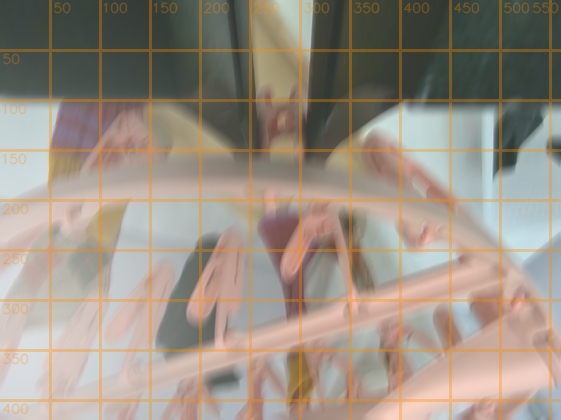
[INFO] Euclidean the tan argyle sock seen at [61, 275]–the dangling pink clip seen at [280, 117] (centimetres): 20
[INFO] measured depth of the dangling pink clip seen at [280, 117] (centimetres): 13
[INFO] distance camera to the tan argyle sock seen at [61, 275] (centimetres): 24
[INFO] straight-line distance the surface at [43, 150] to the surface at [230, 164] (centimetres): 61
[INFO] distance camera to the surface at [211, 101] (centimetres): 8
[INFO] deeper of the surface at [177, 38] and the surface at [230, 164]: surface at [230, 164]
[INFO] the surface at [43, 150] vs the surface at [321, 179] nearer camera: surface at [321, 179]
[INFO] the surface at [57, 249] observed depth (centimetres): 24
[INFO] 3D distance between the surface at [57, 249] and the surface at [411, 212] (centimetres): 24
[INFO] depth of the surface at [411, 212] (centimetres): 11
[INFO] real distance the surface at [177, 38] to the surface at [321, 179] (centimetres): 6
